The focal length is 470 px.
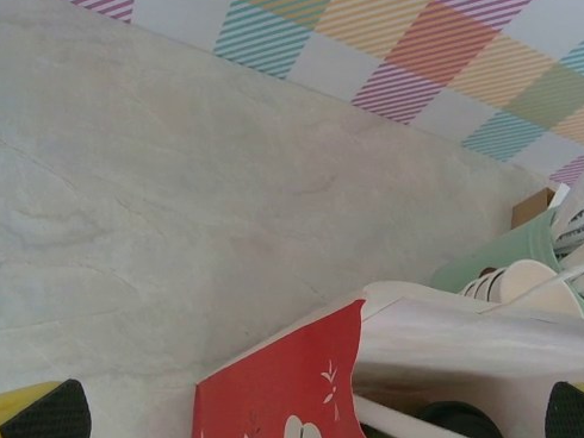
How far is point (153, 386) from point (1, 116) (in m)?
0.26

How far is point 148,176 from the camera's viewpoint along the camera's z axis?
1.418ft

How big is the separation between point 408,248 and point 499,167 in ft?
0.81

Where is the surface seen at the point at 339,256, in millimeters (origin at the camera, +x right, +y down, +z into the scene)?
(49, 39, 479)

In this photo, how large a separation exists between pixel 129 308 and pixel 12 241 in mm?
100

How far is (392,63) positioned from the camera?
0.53 metres

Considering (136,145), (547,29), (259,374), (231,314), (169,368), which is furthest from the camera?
(547,29)

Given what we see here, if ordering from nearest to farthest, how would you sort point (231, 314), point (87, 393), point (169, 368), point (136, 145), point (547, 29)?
point (87, 393) < point (169, 368) < point (231, 314) < point (136, 145) < point (547, 29)

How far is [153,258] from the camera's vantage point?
401 mm

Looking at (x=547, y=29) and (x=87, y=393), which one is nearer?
(x=87, y=393)

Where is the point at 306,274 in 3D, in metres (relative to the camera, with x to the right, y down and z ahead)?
(0.015, 0.054, 0.455)

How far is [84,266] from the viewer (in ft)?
1.23

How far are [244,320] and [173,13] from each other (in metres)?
0.32

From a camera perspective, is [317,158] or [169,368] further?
[317,158]

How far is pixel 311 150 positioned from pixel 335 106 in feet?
0.28

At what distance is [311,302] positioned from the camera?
0.44 m

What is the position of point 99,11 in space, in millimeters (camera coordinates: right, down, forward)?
(-196, -212, 489)

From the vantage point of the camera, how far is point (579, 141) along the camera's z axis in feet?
2.07

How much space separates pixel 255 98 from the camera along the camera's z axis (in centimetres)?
52.8

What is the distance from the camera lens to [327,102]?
57.2cm

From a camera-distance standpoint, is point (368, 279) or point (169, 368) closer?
point (169, 368)

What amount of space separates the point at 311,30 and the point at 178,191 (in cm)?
22.1

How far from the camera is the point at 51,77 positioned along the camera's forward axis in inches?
17.17
